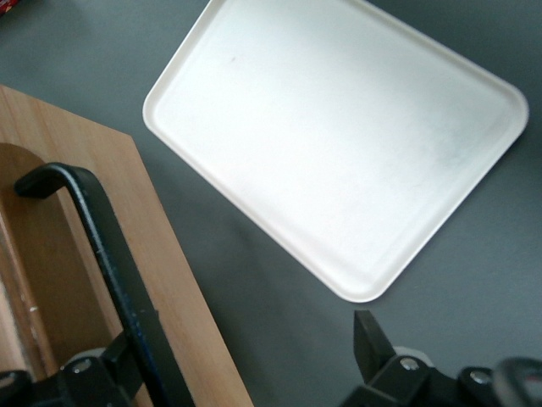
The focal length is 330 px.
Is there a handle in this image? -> yes
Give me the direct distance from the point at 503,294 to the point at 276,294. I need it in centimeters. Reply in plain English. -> It comes to 23.4 cm.
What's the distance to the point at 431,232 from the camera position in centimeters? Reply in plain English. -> Approximately 33.8 cm.
